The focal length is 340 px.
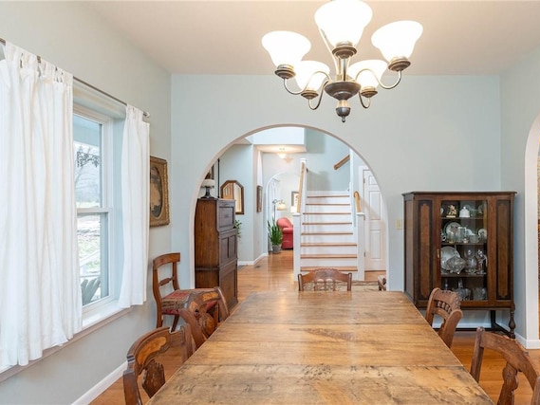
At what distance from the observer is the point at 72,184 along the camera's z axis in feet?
6.67

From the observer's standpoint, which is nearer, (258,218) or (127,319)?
(127,319)

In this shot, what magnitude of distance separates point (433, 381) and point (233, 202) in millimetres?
4013

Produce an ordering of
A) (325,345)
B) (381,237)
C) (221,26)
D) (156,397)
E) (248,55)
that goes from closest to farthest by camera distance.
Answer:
(156,397), (325,345), (221,26), (248,55), (381,237)

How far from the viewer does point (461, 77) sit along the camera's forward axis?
143 inches

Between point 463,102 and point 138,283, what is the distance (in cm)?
364

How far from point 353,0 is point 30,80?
160 centimetres

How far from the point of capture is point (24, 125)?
66.1 inches

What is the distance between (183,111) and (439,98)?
2742 millimetres

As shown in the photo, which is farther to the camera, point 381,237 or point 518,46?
point 381,237

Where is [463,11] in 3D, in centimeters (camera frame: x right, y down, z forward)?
(137, -135, 242)

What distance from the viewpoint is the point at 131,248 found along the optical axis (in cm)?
269

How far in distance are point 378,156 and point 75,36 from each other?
9.44ft

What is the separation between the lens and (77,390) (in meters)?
2.24

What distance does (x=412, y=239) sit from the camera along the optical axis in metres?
3.39

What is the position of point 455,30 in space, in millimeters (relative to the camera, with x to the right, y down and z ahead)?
(1455, -1351, 2699)

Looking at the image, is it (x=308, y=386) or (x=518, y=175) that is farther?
(x=518, y=175)

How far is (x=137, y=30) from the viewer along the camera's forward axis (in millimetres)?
2723

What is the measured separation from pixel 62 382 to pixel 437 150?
3.79 meters

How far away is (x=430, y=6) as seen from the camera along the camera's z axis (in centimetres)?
235

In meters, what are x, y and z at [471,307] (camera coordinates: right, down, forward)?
(1.94, 1.02, 3.31)

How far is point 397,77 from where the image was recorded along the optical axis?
3.63 m

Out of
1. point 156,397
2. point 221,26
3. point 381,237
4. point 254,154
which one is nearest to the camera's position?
point 156,397
